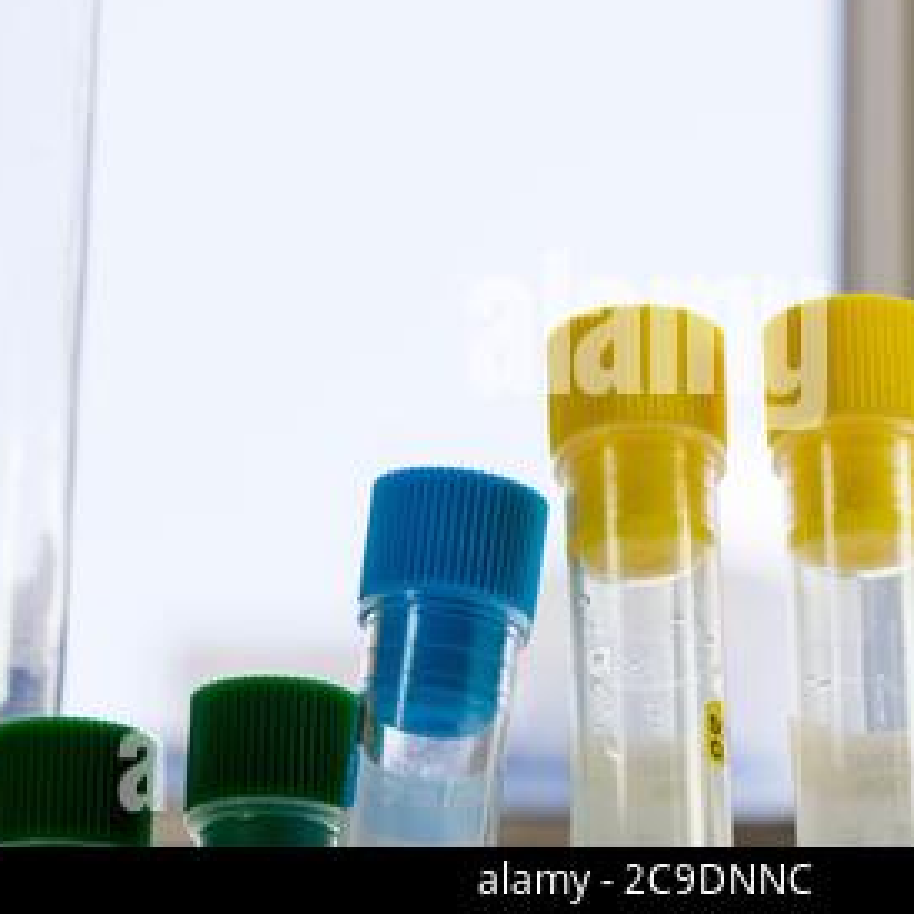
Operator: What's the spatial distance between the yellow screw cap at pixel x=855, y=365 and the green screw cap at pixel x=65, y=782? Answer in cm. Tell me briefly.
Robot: It comes to 7.6cm.
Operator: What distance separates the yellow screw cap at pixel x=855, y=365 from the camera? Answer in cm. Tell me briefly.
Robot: 33.7cm or so.
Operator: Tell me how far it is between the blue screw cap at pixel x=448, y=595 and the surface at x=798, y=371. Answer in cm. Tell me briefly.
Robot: They're about 3.5cm apart.
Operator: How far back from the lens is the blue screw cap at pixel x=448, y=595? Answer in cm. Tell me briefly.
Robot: Looks like 34.1cm.
